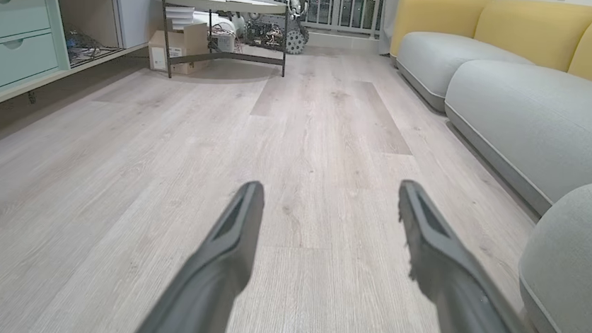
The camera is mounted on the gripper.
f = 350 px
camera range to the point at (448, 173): 128 cm.
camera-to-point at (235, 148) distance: 137 cm.
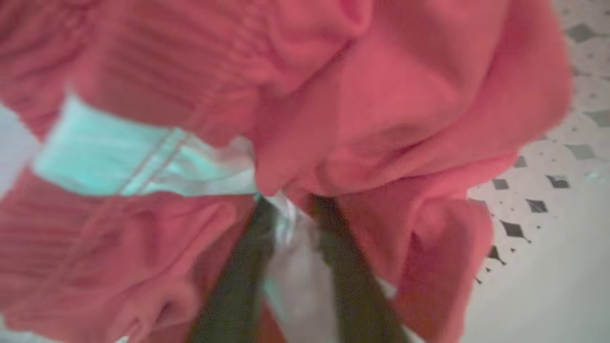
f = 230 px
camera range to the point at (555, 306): 23 cm.
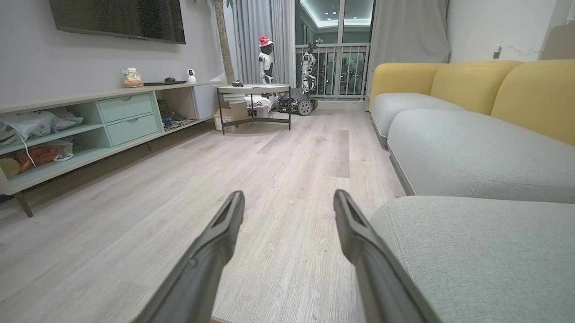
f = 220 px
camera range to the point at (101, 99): 132 cm.
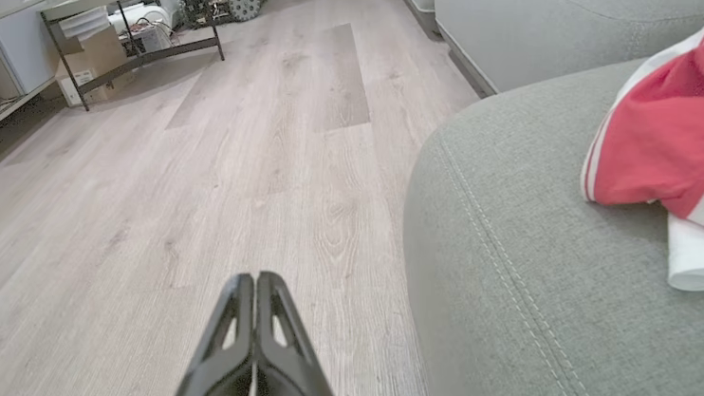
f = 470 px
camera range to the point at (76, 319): 86 cm.
